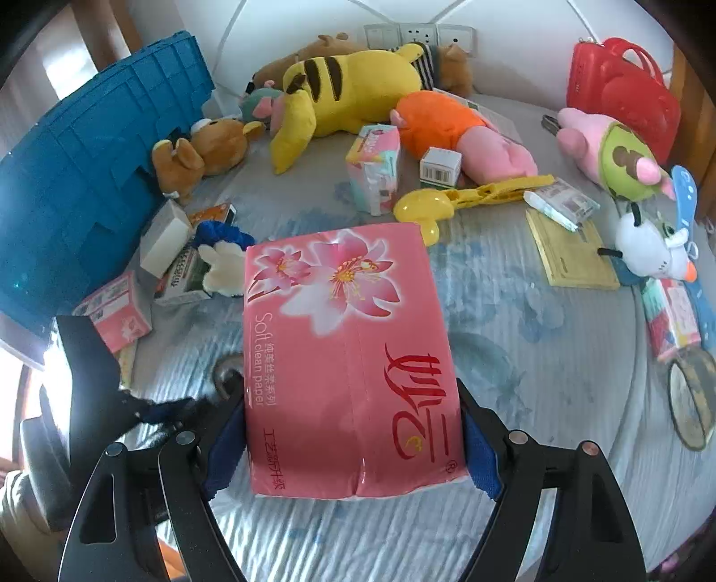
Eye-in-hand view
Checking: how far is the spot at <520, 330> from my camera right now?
Depth: 20.5 cm.
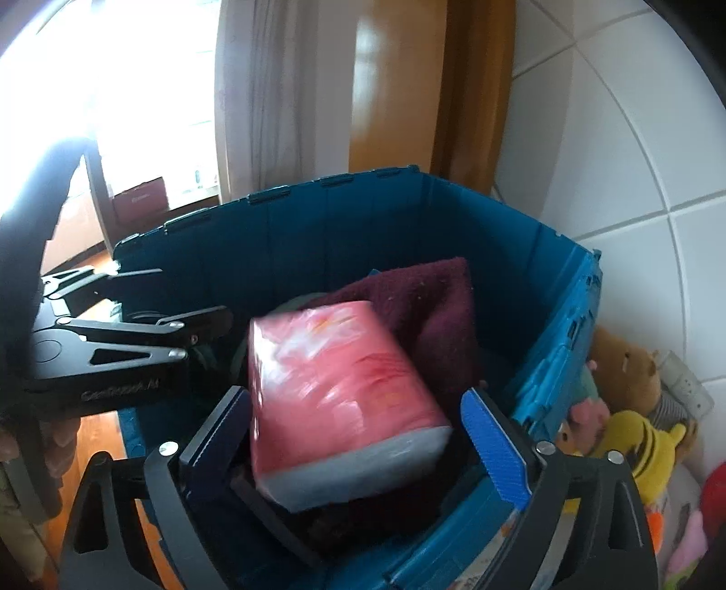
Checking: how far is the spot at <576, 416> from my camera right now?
Depth: 37.0 cm.
